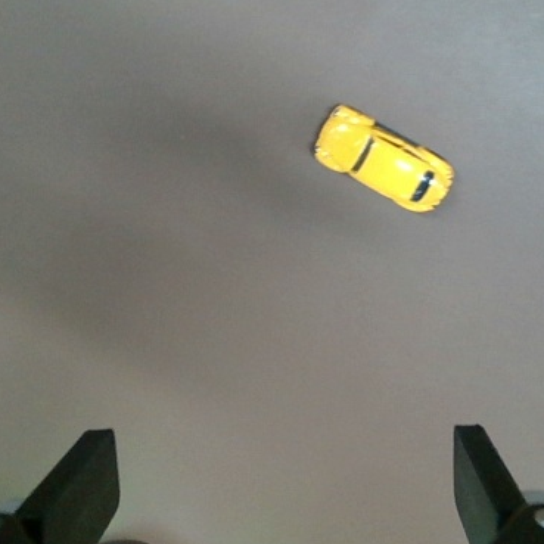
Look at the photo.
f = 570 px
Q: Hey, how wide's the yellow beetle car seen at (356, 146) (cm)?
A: I'd put it at 4.4 cm.
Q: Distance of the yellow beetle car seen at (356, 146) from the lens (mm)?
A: That's 406 mm.
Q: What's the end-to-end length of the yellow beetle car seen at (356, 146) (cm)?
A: 10.3 cm.
